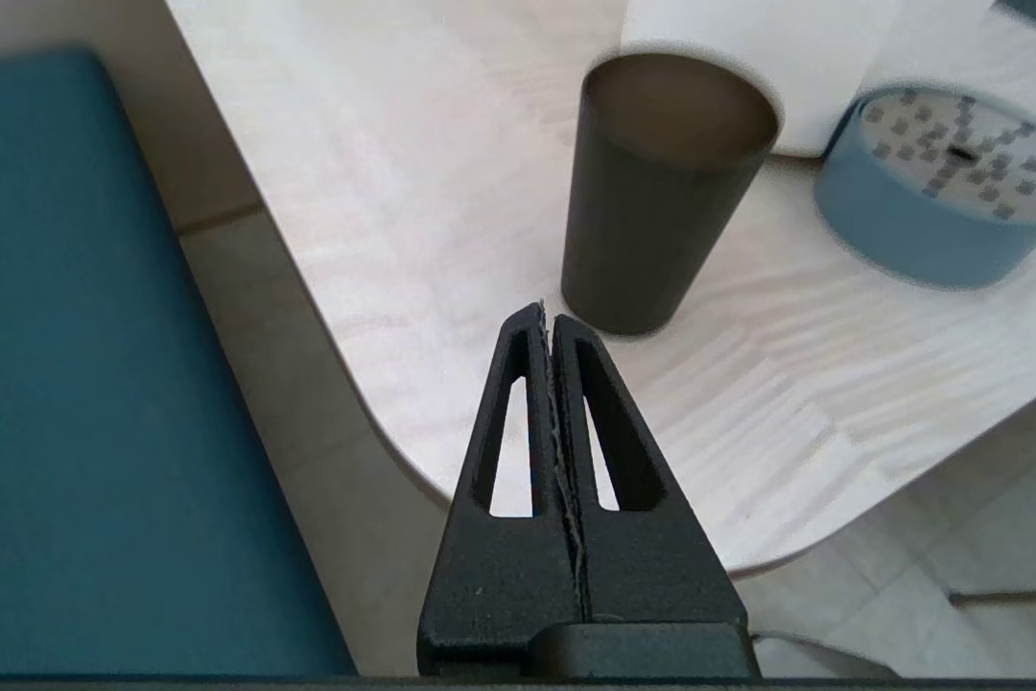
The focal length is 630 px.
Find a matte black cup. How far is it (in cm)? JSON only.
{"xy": [679, 123], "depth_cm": 27.9}
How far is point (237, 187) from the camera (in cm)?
143.3
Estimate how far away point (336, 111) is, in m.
0.436
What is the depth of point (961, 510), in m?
1.067
